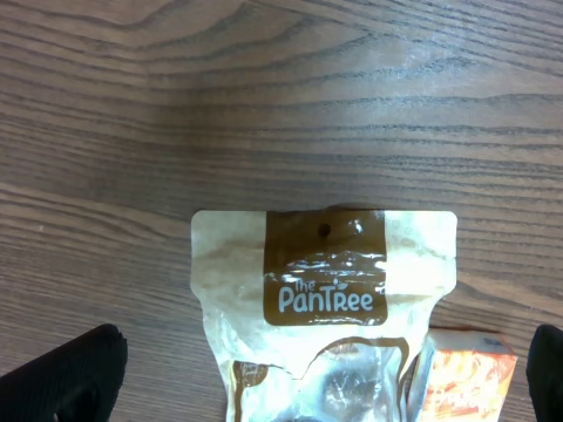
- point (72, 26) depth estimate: 20.5 cm
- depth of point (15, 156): 22.9 cm
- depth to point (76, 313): 25.8 cm
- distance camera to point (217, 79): 20.5 cm
